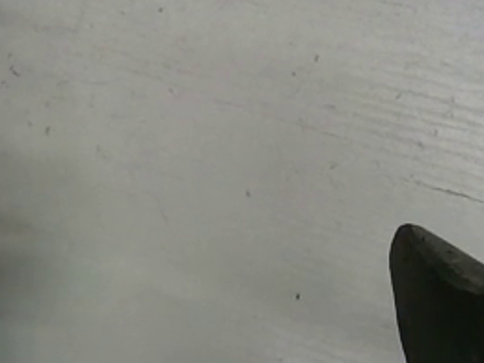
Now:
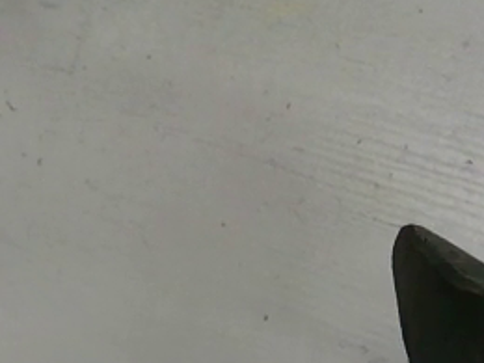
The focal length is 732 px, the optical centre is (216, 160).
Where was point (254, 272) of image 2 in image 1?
[283, 246]
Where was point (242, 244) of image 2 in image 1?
[269, 216]
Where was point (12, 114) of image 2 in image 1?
[15, 80]
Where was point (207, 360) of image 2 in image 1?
[234, 344]
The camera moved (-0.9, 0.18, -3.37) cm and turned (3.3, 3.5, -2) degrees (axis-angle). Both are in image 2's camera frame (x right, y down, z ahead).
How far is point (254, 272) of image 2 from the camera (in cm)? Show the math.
Match in image 1: (283, 246)
Lens distortion: small
With the camera's turn undone = (283, 246) rotated by (-3.3, -3.5, 2) degrees = (235, 290)
Disparity in x = 235 - 254 = -19 px
Pixels from centre = 235 - 216 = 19 px
Depth = (focal length × move right - pixels from centre × move ahead) / disparity = (732 × (-0.9) - 19 × (-3.37)) / (-19) = (-658.8 - (-64.03)) / (-19) = -594.77 / (-19) = 31.3 cm
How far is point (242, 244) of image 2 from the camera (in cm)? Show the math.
Match in image 1: (269, 216)
Lens distortion: small
With the camera's turn undone = (269, 216) rotated by (-3.3, -3.5, 2) degrees = (222, 260)
Disparity in x = 222 - 242 = -20 px
Pixels from centre = 222 - 216 = 6 px
Depth = (focal length × move right - pixels from centre × move ahead) / disparity = (732 × (-0.9) - 6 × (-3.37)) / (-20) = (-658.8 - (-20.22)) / (-20) = -638.58 / (-20) = 31.9 cm
